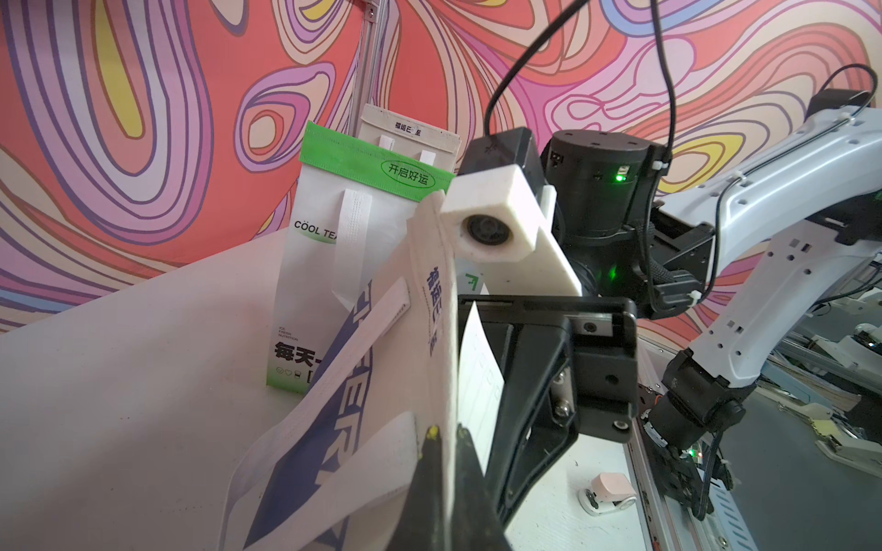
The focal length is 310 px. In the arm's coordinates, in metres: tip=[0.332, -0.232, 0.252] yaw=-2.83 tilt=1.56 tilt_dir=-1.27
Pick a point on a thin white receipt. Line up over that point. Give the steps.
Thin white receipt: pixel (477, 376)
Where the gripper would land: (443, 445)
Gap right in the image: about 0.012 m
Gap up in the image: about 0.025 m
Image right, in the arm's axes = (cos(yaw), sin(yaw)) = (cos(-2.83), sin(-2.83)) = (-0.952, -0.307)
Image up, in the arm's axes = (-sin(yaw), cos(yaw)) = (0.307, -0.952)
Move = gap right * image right + gap up * image up = 0.012 * (-0.952, -0.307) + 0.025 * (0.307, -0.952) = (-0.004, -0.027) m
Goal = tip + move = (0.332, -0.232) + (-0.004, -0.027) = (0.328, -0.259) m
Distance to move = sqrt((-0.004)^2 + (-0.027)^2) = 0.027 m
Lined up to begin with (within 0.02 m)? 0.027 >= 0.02, so no
